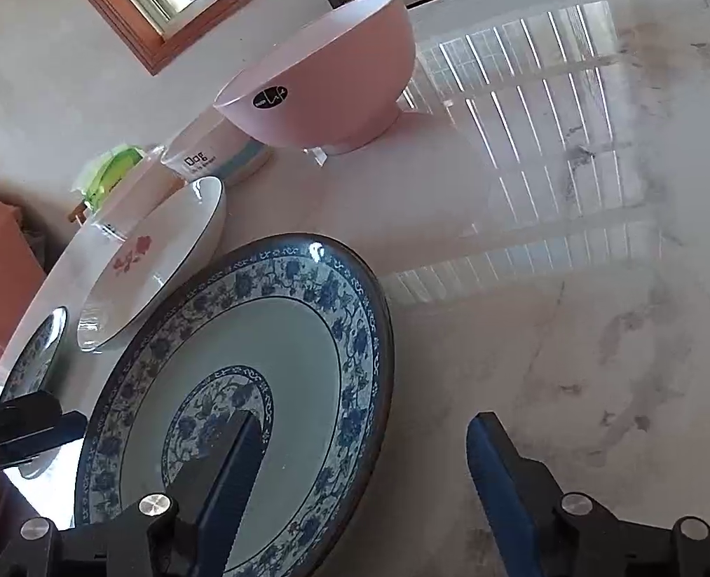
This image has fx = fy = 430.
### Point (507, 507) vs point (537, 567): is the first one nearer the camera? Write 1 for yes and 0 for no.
0

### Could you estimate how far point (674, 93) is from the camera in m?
0.166

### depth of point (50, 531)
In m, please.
0.057

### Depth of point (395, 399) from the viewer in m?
0.149

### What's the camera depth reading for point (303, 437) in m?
0.153

